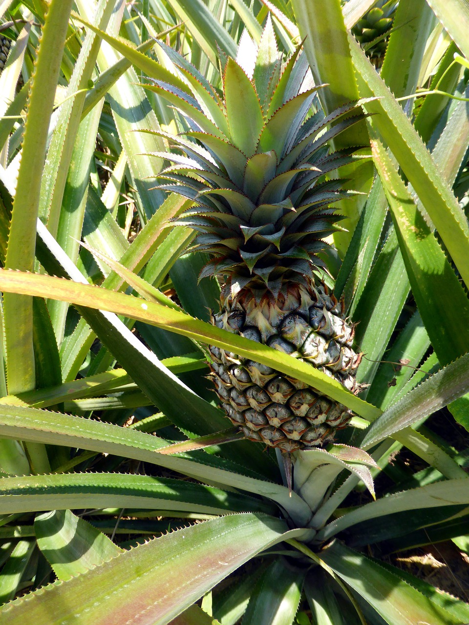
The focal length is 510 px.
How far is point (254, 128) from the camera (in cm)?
40.6
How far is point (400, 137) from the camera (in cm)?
39.6
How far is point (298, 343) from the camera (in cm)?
43.0
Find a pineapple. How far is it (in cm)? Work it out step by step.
Pixel: (266, 236)
Edge pixels: (241, 54), (297, 448)
Apparent size = √((297 − 241)² + (448 − 54)²) = 398 px
Actual size ≈ 34.0 cm
Distance = focal length × actual size ÷ apparent size = 510 × 34.0 ÷ 398 = 43.6 cm
